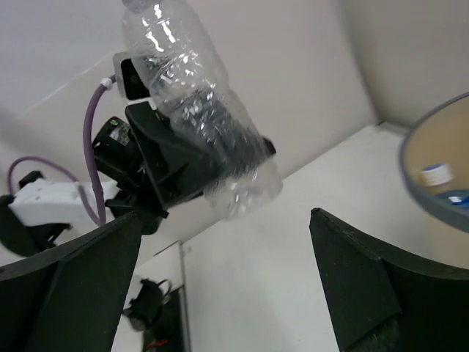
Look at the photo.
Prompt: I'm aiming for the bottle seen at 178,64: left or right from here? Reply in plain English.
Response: From what I can see, left.

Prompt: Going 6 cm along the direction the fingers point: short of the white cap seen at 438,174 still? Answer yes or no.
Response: Yes

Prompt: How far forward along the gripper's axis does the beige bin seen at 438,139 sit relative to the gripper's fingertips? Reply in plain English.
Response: About 20.0 cm.

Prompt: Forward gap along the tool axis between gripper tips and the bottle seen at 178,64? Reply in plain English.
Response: Approximately 13.3 cm.

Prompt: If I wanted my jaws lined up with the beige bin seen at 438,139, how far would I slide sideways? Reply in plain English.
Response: Estimate: 27.4 cm right.

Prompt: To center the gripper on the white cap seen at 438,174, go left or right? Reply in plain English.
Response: The white cap seen at 438,174? right.

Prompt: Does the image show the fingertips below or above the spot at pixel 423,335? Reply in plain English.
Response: The fingertips appear above the spot at pixel 423,335 in the image.

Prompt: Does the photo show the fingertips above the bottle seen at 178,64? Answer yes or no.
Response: No.

